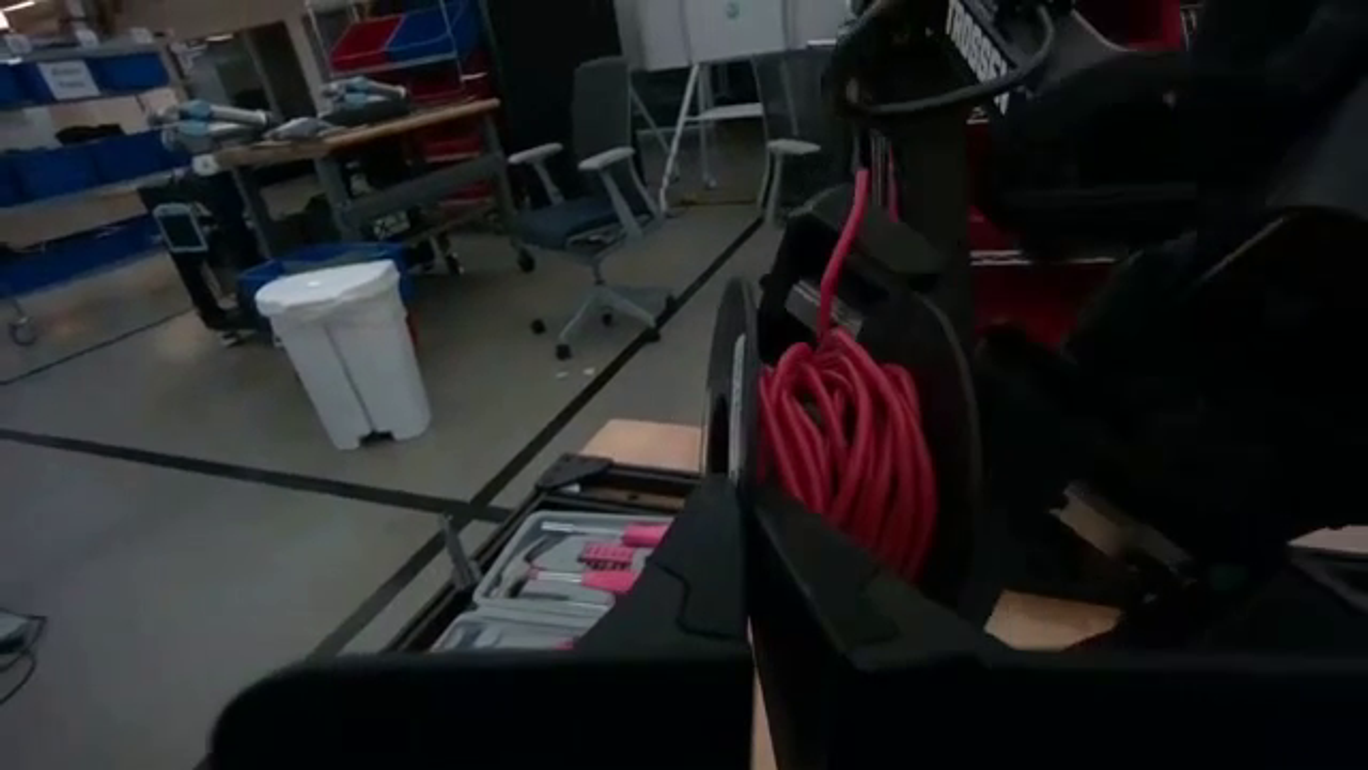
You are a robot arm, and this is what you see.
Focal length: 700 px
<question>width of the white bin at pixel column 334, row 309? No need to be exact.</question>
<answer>approx. 40 centimeters</answer>
